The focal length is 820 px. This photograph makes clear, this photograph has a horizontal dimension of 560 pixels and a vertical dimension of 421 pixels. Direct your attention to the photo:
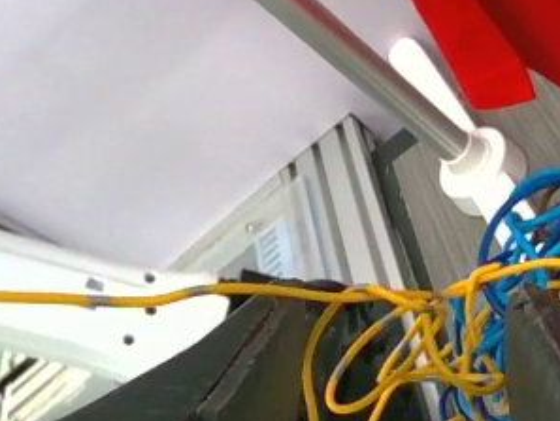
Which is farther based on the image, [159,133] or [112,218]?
[112,218]

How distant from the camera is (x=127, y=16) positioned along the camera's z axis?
0.654 metres

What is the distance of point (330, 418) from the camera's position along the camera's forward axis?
456 mm

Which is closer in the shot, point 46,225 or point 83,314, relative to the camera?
point 83,314

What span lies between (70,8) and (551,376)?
23.82 inches

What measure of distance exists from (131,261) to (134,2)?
27.3cm

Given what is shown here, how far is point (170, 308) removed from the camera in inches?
17.03

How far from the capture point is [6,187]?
2.433ft

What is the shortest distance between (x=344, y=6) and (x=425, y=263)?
0.230 meters

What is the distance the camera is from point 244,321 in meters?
0.120

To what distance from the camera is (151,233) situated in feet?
2.634

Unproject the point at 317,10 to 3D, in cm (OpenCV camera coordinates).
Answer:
(2.3, -11.2, 45.9)

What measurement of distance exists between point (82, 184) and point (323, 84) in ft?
0.752

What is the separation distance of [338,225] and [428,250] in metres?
0.108

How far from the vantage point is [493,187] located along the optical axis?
52.6cm

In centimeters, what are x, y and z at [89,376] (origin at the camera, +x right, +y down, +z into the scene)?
(-18.0, 16.1, 83.7)

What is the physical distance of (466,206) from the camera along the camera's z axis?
0.552m

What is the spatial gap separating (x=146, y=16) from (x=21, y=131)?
0.147m

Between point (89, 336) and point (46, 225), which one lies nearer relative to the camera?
point (89, 336)

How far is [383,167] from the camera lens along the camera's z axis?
0.693 m

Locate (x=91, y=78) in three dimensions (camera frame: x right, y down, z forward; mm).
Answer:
(-147, -106, 685)

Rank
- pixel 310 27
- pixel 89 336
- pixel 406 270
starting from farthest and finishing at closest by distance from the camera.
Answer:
pixel 406 270 > pixel 310 27 > pixel 89 336

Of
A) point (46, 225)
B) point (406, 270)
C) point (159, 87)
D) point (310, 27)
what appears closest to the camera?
point (310, 27)
